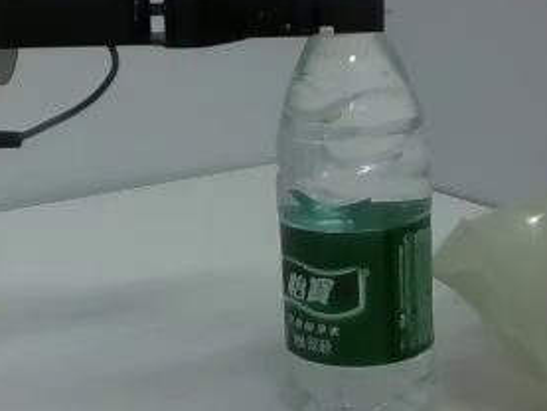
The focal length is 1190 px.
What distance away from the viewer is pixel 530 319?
1.654 feet

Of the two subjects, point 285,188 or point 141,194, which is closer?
point 285,188

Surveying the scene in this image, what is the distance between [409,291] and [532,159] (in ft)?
1.045

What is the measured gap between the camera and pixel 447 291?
2.081ft

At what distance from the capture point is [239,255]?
0.716 metres

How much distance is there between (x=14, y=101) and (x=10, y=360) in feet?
1.110

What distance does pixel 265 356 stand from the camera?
21.81 inches

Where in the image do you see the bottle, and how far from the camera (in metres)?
[356,251], 0.446 metres

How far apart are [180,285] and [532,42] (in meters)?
0.259

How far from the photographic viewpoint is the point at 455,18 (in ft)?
2.612

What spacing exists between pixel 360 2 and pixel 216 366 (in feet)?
0.622

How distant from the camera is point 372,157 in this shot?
0.443 m

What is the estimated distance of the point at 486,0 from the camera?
76.4cm

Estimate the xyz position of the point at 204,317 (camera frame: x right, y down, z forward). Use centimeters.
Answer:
(-3.5, 5.7, 61.1)

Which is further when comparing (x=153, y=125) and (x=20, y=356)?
(x=153, y=125)

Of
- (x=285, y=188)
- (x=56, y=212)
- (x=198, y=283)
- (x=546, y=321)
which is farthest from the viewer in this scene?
(x=56, y=212)

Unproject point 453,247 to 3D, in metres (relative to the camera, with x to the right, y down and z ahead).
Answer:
(0.076, 0.018, 0.509)

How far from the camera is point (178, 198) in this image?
2.836 ft
